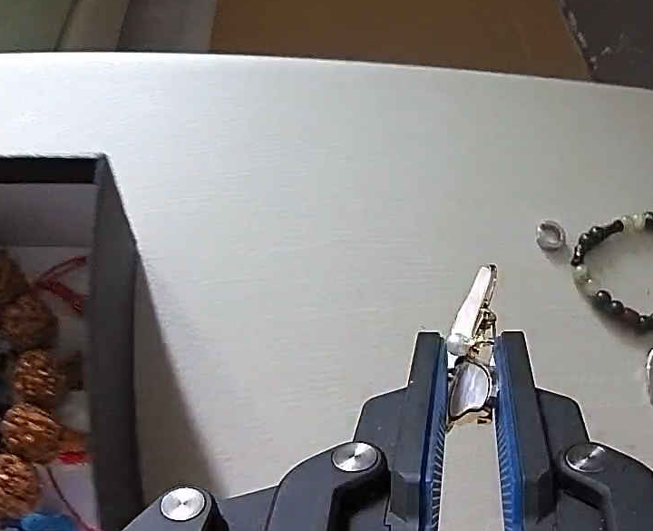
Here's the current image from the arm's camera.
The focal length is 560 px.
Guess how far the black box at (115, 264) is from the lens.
approx. 6.6 inches
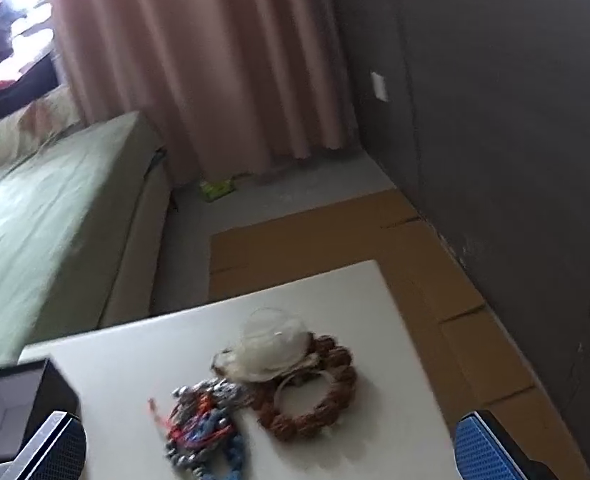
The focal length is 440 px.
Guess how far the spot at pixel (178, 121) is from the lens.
approx. 65.8 inches
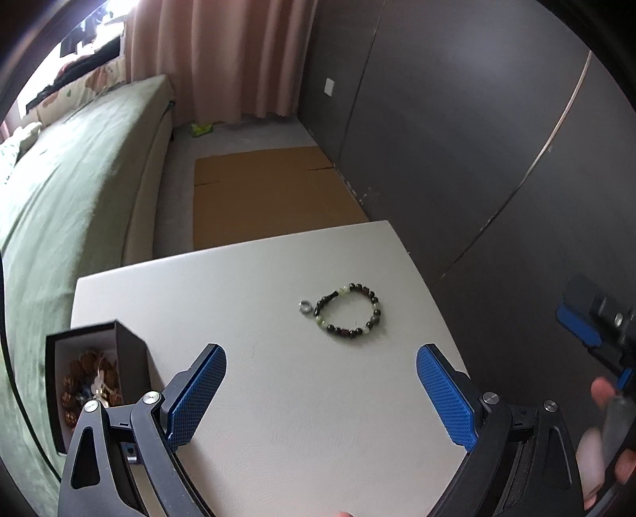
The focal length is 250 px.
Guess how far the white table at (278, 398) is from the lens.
approx. 7.6 inches
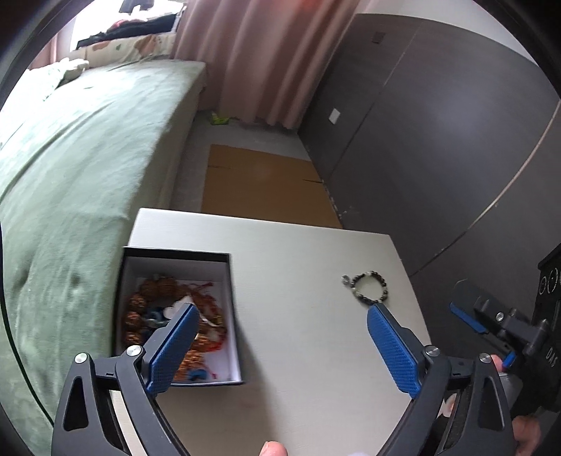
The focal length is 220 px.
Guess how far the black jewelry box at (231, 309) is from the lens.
approx. 6.6 inches
